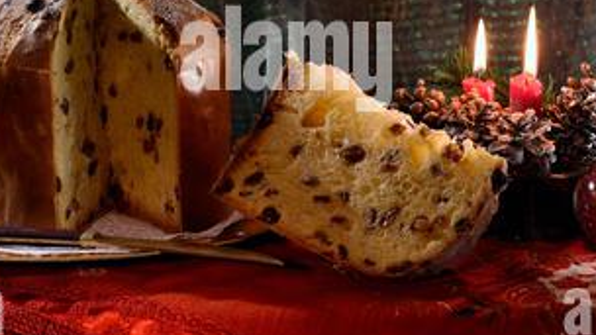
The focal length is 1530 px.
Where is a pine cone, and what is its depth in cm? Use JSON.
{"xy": [589, 118], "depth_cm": 92.7}
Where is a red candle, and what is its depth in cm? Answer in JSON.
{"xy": [528, 77], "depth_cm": 94.0}
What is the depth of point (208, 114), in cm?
94.5
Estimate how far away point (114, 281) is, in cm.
84.7
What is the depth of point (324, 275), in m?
0.85
